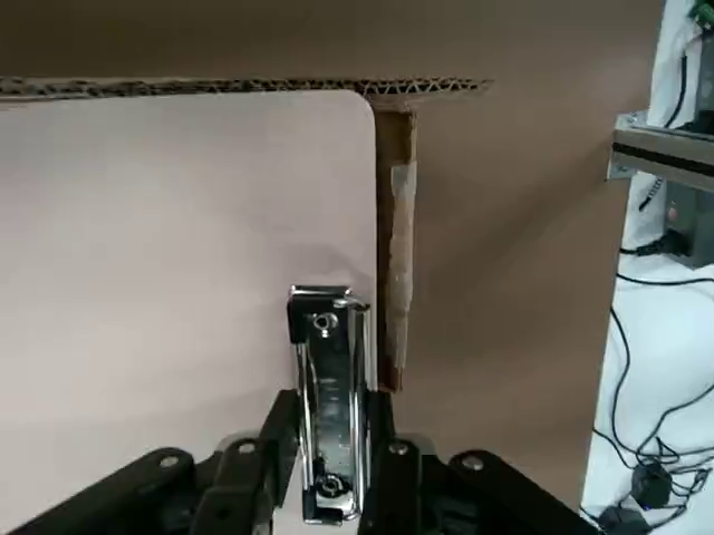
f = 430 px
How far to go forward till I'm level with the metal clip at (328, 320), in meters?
0.007 m
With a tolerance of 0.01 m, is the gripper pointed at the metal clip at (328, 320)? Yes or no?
no
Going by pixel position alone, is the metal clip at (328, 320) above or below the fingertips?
above
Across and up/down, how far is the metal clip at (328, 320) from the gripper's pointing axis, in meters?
0.003 m to the left, then 0.033 m up
